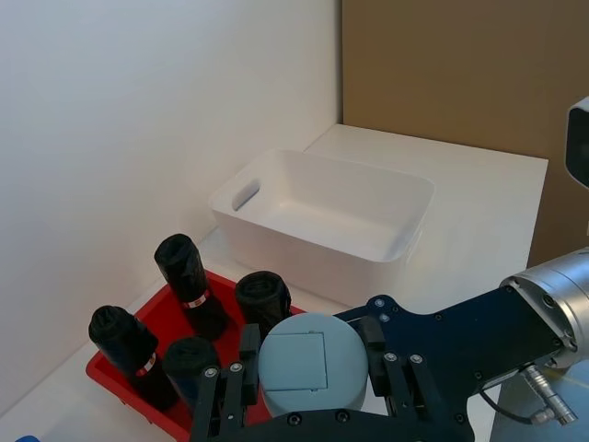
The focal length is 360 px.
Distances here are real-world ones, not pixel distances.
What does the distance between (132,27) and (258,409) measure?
47.7 centimetres

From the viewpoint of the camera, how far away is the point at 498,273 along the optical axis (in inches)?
21.00

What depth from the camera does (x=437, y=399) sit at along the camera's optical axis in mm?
144

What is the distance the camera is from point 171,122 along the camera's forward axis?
0.525m

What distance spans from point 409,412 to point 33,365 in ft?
1.621

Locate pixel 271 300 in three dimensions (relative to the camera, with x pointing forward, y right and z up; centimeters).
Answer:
(33.2, -2.2, -7.8)

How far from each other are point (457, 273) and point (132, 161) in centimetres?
49.2

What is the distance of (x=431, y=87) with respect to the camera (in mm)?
801

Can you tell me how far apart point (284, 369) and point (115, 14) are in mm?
446

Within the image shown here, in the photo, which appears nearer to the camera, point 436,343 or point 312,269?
point 436,343

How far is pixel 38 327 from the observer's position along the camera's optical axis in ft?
1.437

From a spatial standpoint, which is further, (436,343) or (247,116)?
(247,116)

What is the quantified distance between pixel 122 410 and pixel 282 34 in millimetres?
657

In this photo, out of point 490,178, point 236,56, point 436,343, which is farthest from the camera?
point 490,178

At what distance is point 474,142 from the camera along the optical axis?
2.669 ft

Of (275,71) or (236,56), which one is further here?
(275,71)

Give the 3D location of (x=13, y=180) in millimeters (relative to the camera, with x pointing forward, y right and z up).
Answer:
(375, -295, 37)

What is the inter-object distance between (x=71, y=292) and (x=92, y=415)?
0.151 meters

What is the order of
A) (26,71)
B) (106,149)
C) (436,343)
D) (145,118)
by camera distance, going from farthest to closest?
(145,118), (106,149), (26,71), (436,343)

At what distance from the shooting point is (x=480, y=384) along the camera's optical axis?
182 mm

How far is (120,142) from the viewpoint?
46.6 cm

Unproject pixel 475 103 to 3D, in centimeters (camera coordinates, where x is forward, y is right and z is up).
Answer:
(77.0, 38.3, 23.9)

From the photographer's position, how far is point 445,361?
19.0cm
